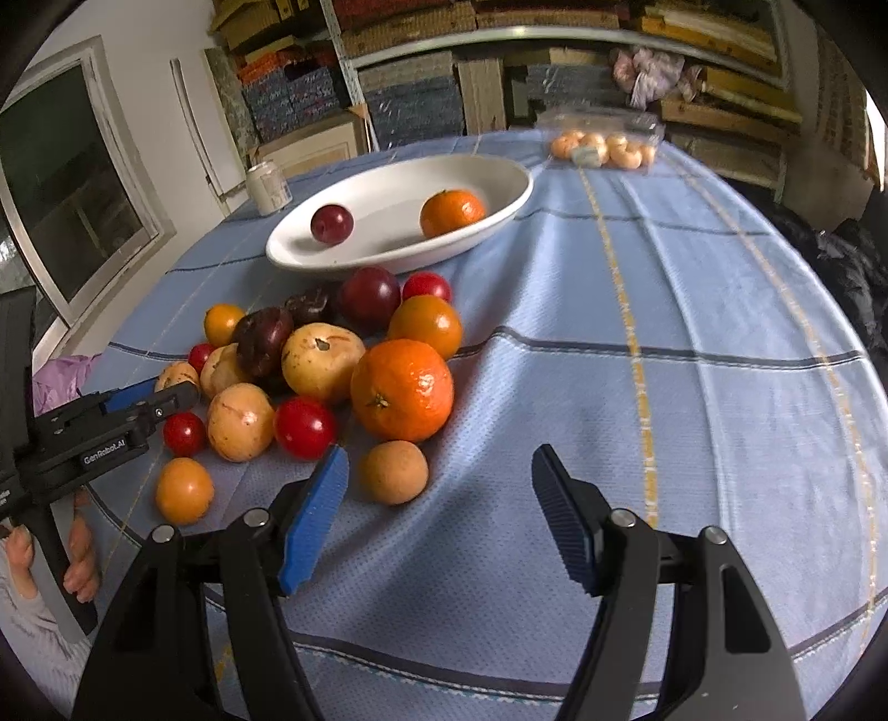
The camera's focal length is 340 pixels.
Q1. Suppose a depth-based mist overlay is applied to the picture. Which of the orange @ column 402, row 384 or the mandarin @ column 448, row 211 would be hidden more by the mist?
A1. The mandarin

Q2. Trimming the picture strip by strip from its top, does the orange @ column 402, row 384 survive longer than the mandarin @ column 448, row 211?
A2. Yes

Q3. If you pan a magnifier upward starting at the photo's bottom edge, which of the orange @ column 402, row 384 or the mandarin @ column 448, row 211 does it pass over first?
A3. The orange

